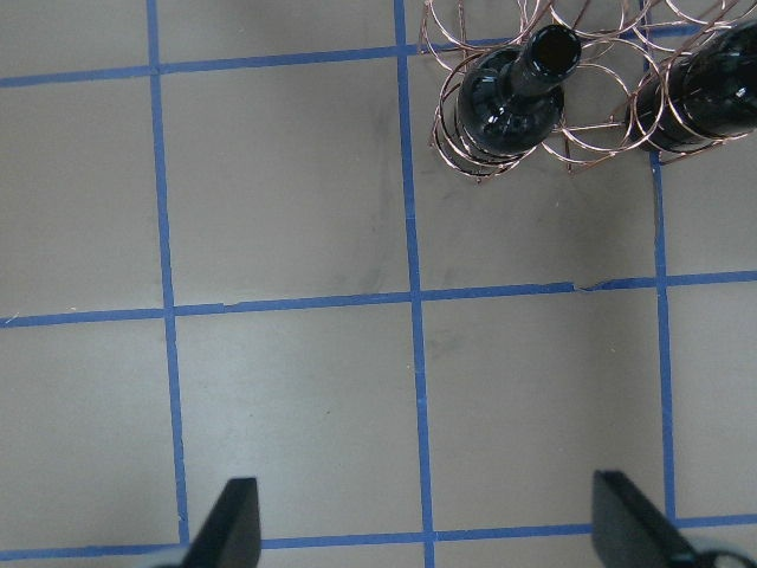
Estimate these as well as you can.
1. Shift needed to aim at the bottle @ (511,103), excluding any forward motion? A rough figure will do.
Right: 7 cm and up: 16 cm
2. What is the projected distance from the fingertips to the bottle @ (511,103) along the approach direction? A rough figure will do.
Approx. 20 cm
